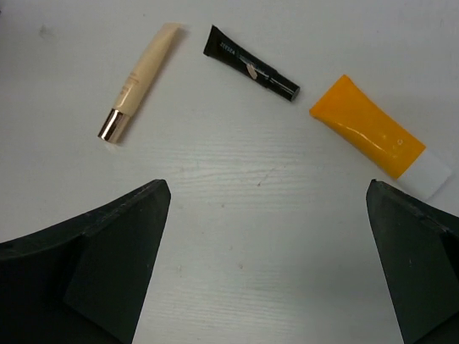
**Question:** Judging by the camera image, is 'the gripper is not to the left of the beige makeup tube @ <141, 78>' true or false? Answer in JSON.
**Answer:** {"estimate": "true"}

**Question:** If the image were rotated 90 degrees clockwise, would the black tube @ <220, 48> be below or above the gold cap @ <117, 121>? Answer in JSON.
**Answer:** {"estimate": "below"}

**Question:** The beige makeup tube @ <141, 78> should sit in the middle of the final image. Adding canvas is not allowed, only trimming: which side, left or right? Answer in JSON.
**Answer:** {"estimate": "right"}

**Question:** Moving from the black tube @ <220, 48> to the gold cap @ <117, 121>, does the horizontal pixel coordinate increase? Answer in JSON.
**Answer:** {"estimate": "no"}

